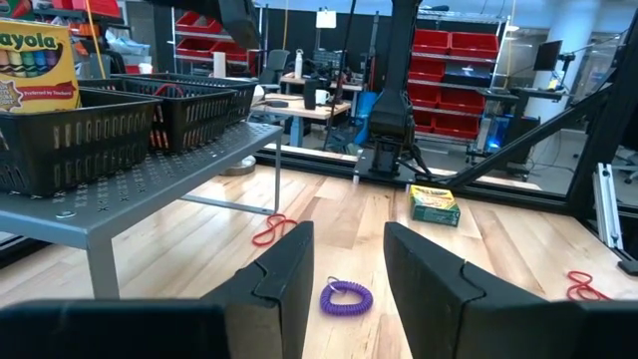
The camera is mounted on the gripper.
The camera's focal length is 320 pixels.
**Question:** Turned upside down by a half turn, would the image show the grey stand at (x=76, y=219) in its left half?
A. no
B. yes
**Answer:** A. no

**Question:** The yellow-green crayon box at (x=38, y=81) would fall on which page of a book spread, left or right, if the image is printed mirrored?
A. left
B. right
**Answer:** B. right

**Question:** The grey stand at (x=76, y=219) would end up on which side, right or left, if the picture were turned through 360°?
A. right
B. left
**Answer:** B. left

